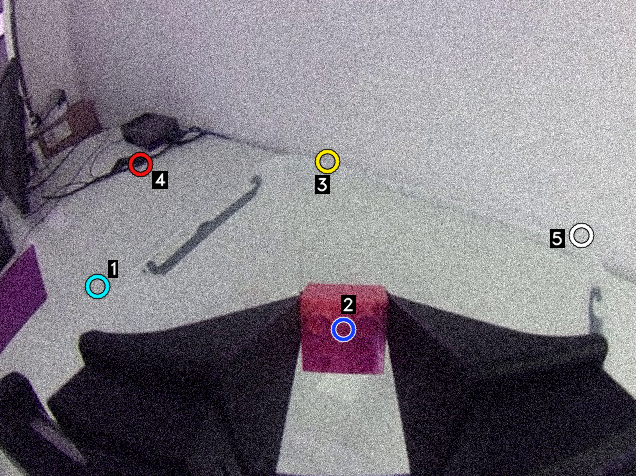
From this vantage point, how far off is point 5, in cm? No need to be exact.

Approximately 34 centimetres

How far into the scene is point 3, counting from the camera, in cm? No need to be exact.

Approximately 58 centimetres

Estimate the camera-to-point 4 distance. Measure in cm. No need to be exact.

Approximately 68 centimetres

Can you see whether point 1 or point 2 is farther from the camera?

Point 1

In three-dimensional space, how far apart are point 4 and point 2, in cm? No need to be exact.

Approximately 79 centimetres

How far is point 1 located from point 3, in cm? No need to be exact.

Approximately 48 centimetres

